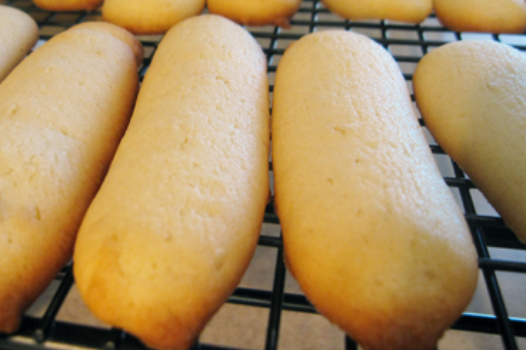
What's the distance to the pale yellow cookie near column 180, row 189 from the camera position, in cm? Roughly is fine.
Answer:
The pale yellow cookie near column 180, row 189 sits about 10 centimeters away.
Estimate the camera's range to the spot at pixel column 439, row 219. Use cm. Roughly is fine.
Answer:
Looks like 10 centimeters.
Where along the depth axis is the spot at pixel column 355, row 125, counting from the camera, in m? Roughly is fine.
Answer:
Depth: 0.12 meters.
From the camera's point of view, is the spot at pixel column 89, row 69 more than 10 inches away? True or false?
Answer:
false
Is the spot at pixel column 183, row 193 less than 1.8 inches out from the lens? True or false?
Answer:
false
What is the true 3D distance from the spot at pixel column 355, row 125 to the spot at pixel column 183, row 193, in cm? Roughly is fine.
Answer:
Straight line: 4 centimeters.
